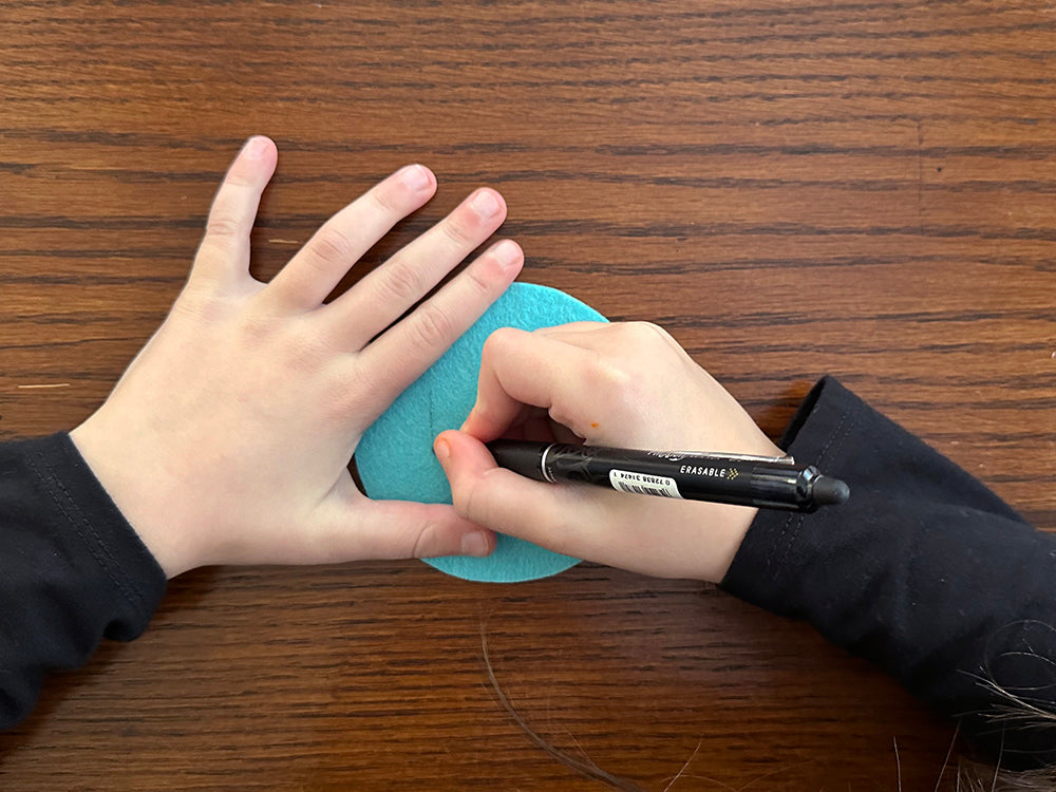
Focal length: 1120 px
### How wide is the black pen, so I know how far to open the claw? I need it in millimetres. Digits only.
12

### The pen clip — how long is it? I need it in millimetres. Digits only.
39

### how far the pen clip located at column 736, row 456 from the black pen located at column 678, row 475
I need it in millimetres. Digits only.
18

